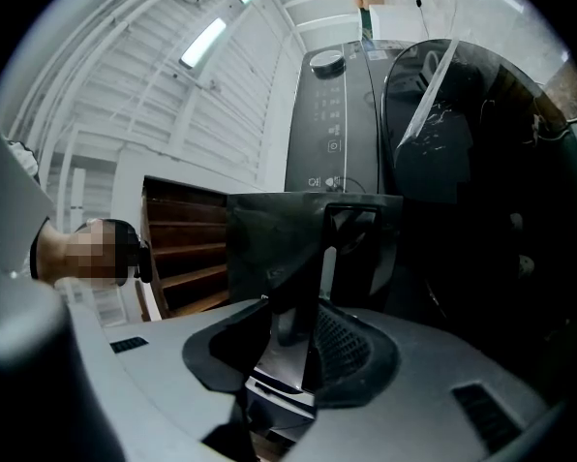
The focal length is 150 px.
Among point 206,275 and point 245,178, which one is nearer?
point 206,275

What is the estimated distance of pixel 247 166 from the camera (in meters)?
2.679

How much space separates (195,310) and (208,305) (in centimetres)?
14.1

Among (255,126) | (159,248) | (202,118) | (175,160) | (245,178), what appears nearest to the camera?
(159,248)

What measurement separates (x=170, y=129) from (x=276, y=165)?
2.402m

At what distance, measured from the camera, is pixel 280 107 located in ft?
10.634

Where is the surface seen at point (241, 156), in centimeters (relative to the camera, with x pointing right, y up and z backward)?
(-88.7, 140.1, -249.8)

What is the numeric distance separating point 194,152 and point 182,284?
1.645 m

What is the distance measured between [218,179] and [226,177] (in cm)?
15.1

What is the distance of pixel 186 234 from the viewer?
1.388 metres

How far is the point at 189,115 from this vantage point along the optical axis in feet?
4.346

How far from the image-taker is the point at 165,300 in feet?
2.838

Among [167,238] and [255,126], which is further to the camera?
[255,126]

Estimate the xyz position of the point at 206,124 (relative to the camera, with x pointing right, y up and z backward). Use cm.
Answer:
(-120.7, 156.0, -169.4)

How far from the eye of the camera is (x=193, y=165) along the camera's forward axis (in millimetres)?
1483

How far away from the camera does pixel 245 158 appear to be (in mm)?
2593

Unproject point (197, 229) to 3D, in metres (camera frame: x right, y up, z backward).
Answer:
(-1.039, 0.019, -1.504)

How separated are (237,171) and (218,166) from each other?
0.452 meters

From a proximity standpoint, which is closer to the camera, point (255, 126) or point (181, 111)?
point (181, 111)

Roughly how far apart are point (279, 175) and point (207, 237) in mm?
2462

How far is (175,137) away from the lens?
1256 millimetres

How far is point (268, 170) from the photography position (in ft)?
10.082

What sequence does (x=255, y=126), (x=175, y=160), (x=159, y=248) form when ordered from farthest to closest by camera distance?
(x=255, y=126)
(x=175, y=160)
(x=159, y=248)
